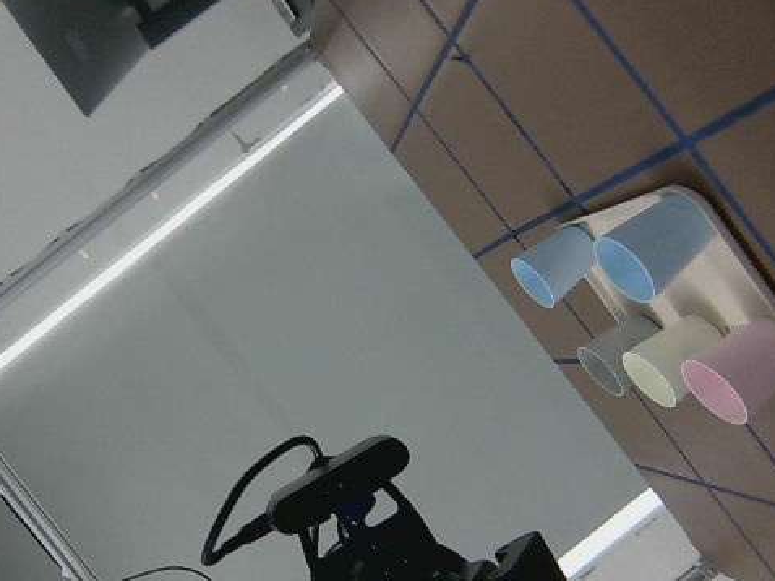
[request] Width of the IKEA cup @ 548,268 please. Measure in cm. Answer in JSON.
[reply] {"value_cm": 6.7}
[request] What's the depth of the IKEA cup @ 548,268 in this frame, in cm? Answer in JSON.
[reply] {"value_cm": 90.6}
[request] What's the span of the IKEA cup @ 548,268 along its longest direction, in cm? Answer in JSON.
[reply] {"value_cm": 9.9}
